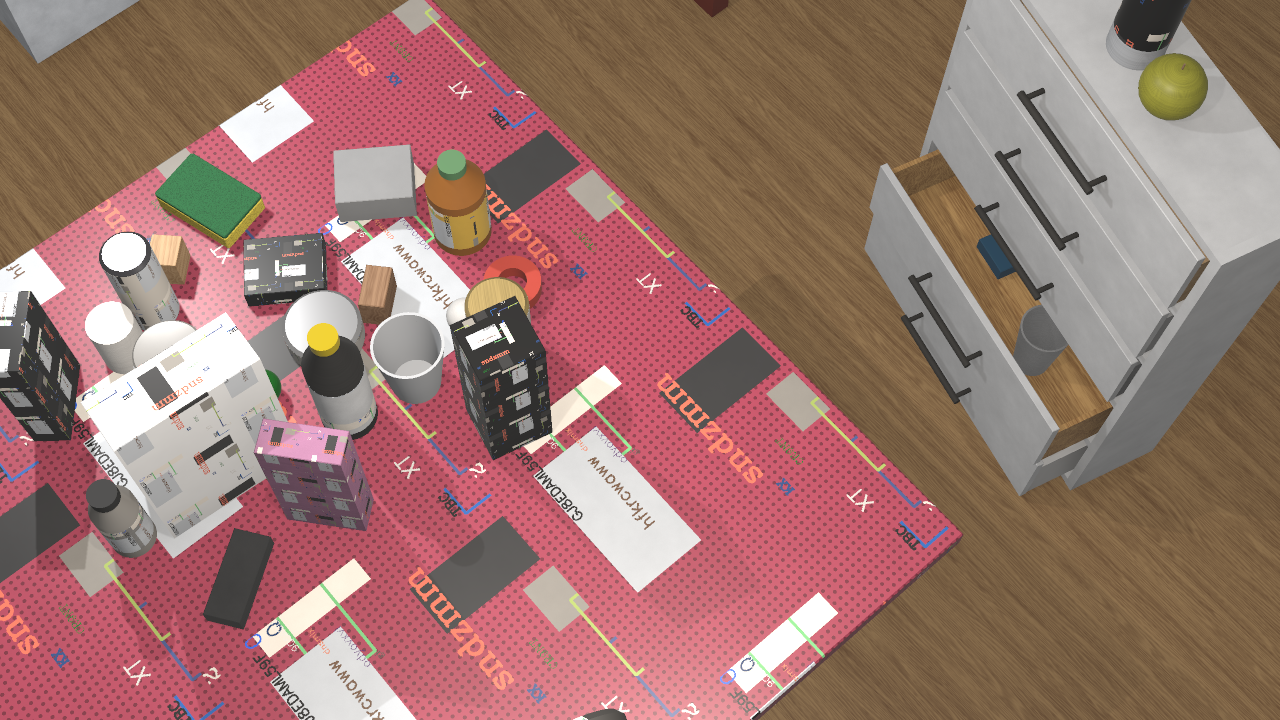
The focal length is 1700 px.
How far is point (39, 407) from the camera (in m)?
1.709
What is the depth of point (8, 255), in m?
2.881
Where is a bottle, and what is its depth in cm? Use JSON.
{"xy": [338, 382], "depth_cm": 167.1}
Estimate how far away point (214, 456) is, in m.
1.661
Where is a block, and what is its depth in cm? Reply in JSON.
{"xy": [171, 256], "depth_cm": 183.4}
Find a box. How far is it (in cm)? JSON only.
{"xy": [374, 183], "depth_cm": 187.9}
